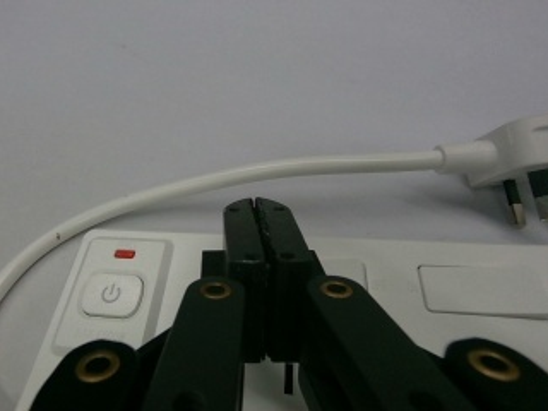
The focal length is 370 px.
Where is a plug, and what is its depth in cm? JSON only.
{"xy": [536, 161], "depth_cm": 11.6}
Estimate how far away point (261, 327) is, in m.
0.08
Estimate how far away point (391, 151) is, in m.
0.16
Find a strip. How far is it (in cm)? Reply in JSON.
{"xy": [476, 290], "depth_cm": 9.9}
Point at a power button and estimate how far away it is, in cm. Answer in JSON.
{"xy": [110, 293], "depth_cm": 10.8}
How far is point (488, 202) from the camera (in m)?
0.14
